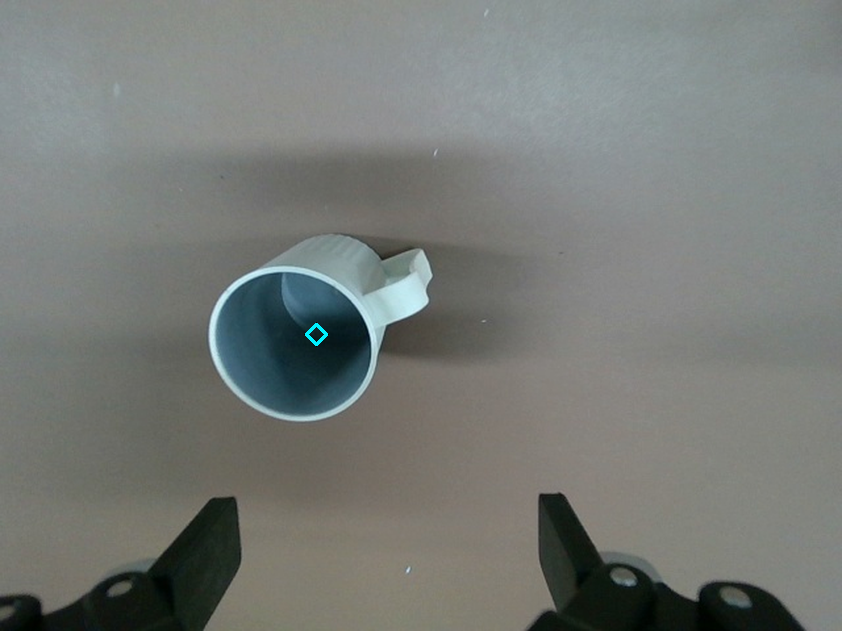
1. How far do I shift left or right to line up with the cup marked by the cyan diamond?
left by 62 mm
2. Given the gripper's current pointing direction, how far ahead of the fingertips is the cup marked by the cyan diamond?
193 mm
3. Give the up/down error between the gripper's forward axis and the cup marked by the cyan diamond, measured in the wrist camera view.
up by 26 mm
